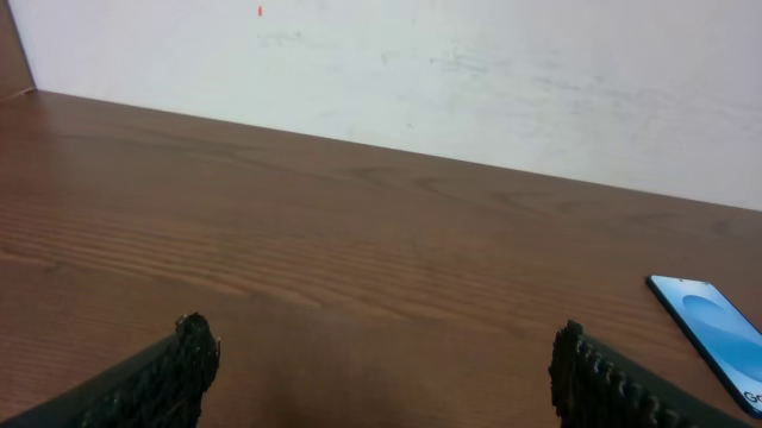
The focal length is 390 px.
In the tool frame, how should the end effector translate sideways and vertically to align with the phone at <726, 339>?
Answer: right 12.3 inches, down 7.2 inches
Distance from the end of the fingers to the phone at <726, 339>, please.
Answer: 16.1 inches
